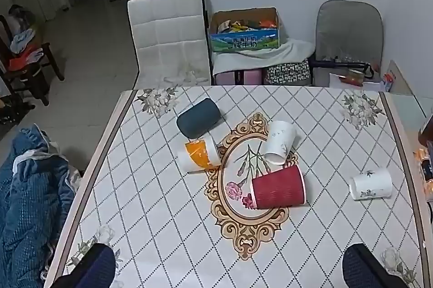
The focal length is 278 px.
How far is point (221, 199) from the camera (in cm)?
62.1
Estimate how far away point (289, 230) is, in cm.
56.6
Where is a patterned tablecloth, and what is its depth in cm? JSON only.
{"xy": [179, 263], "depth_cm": 53.7}
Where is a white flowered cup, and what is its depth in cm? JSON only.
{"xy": [280, 141], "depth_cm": 63.6}
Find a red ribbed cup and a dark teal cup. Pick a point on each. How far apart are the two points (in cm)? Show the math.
Red ribbed cup: at (279, 188), depth ≈ 55.0 cm
Dark teal cup: at (200, 122), depth ≈ 70.7 cm
Gap in the image plane ≈ 23.2 cm
Depth gap = 70.7 - 55.0 = 15.7 cm
Straight-line distance = sqrt(gap in the image plane^2 + depth gap^2) = sqrt(23.2^2 + 15.7^2) = 28.0 cm
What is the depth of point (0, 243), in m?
0.822
